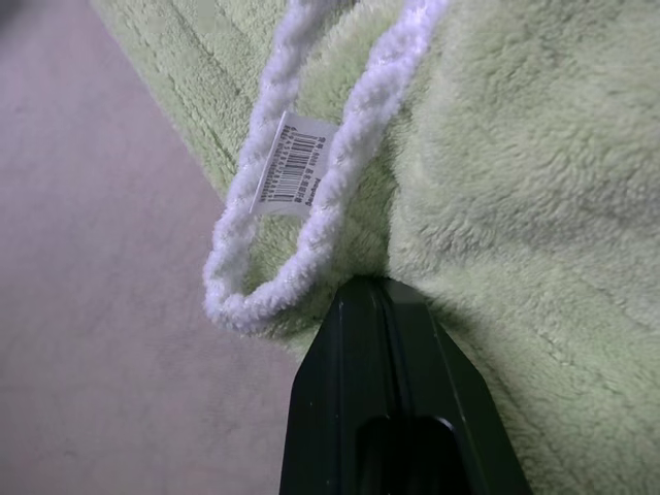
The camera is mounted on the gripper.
Q1. Width of the white barcode tag at column 290, row 161 please. No need to be exact. Tell me briefly.
A1. Close to 1 centimetre.

Q2. Let me know the depth of the white barcode tag at column 290, row 161. No need to be exact. Tell me briefly.
A2. Close to 8 centimetres.

